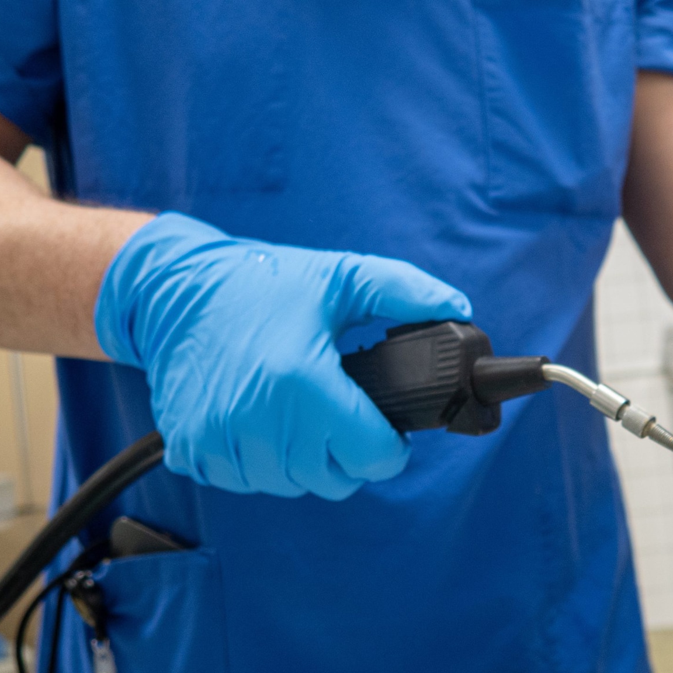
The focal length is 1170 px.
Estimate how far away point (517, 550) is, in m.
0.725
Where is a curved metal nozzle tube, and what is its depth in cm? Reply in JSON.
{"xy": [622, 412], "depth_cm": 50.7}
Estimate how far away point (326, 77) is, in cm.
68.7
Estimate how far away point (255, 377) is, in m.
0.559
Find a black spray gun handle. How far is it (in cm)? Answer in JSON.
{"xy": [478, 383], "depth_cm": 53.6}
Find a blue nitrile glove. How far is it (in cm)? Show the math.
Pixel: (261, 353)
Edge pixels: (107, 278), (405, 440)
Size in the image = √((405 - 107)² + (440 - 278)²) = 339 px
Real size ≈ 16.5 cm
Depth = focal length × real size / size in the image = 1170 × 16.5 / 339 = 56.9 cm
